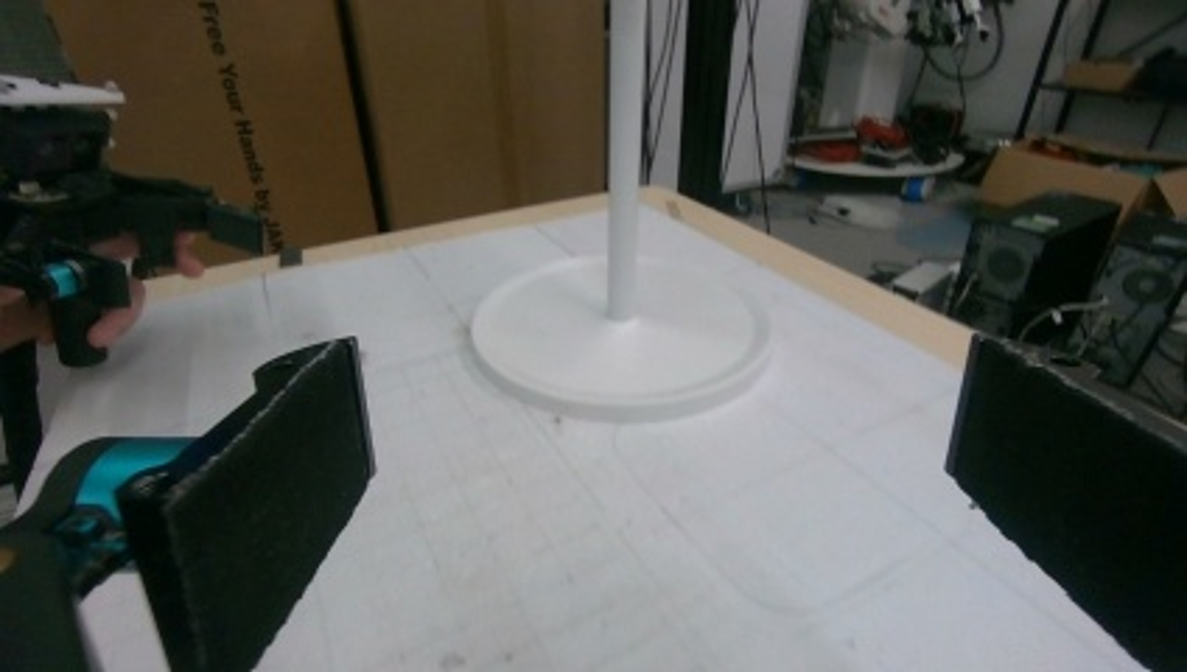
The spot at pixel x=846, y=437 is 0.000m above the table.
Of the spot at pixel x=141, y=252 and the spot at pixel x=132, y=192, the spot at pixel x=141, y=252 is lower.
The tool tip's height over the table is 0.153m.
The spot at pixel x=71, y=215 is 0.110m above the table.
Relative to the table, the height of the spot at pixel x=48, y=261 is 0.107m.
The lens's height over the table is 0.215m.
